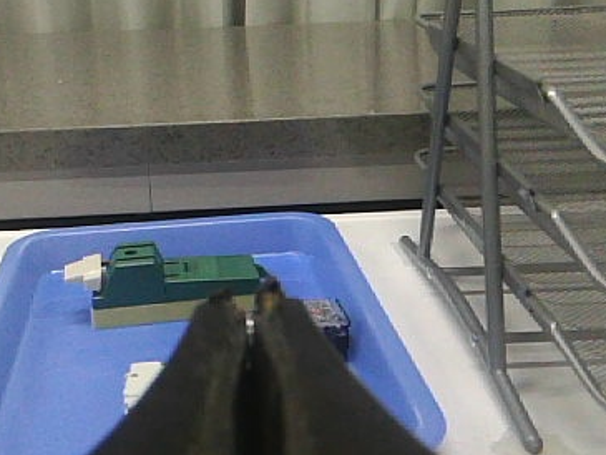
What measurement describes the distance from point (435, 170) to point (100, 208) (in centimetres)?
32.6

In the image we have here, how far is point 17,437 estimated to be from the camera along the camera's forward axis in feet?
1.501

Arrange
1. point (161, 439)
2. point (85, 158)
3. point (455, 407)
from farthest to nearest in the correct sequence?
point (85, 158) > point (455, 407) > point (161, 439)

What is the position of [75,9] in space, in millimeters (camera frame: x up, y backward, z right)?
(353, -1277, -368)

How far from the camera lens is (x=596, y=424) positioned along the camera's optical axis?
18.84 inches

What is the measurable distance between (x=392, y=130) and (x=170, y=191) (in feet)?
0.706

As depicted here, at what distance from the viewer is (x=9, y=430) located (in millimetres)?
463

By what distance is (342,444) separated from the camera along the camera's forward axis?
0.081 meters

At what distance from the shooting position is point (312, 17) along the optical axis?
129.7 cm

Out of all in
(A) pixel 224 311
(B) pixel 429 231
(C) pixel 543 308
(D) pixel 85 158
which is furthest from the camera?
(D) pixel 85 158

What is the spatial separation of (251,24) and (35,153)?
0.646 m

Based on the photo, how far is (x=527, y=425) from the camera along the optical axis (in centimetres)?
45.6

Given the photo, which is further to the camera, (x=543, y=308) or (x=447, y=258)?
(x=447, y=258)

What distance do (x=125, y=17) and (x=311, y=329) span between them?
124.5 cm

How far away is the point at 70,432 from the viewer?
1.519 ft

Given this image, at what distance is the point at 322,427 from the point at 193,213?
696mm

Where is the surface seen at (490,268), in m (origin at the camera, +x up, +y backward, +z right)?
(-0.023, -0.484, 0.108)

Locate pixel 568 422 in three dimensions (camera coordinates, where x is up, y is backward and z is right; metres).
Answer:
(-0.108, -0.481, 0.148)

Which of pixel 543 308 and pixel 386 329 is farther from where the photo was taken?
pixel 386 329

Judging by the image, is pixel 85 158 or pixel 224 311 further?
pixel 85 158

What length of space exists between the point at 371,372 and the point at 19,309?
0.255 meters

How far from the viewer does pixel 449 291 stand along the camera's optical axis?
23.12 inches

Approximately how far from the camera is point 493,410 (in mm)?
491
